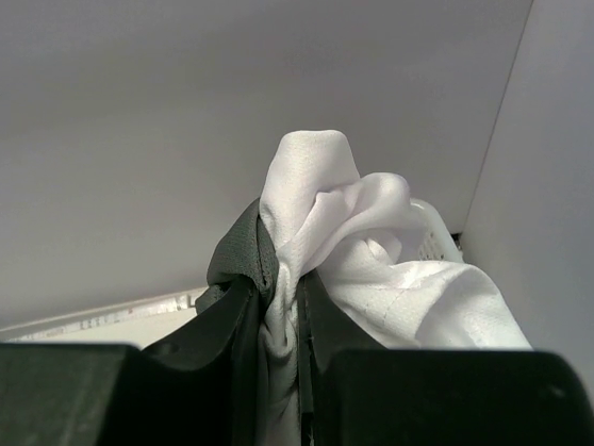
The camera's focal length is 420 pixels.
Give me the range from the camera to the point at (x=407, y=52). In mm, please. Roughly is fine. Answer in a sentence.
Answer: The estimated depth of the point at (x=407, y=52) from the camera is 361 millimeters.
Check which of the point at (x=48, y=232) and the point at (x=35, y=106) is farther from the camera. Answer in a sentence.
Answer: Of the point at (x=48, y=232) and the point at (x=35, y=106), the one sitting further away is the point at (x=48, y=232).
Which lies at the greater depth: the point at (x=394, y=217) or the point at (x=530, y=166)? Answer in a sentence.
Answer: Out of the point at (x=394, y=217) and the point at (x=530, y=166), the one further from the camera is the point at (x=530, y=166).
